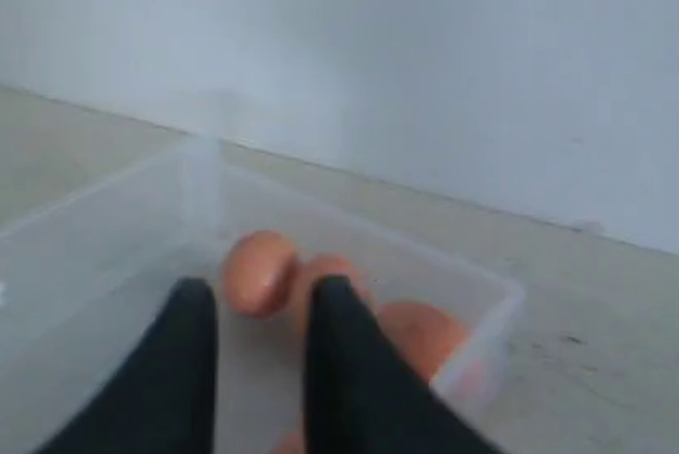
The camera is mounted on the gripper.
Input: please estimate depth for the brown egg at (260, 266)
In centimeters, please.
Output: 44.2 centimeters
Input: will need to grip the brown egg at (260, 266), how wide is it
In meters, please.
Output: 0.040 meters
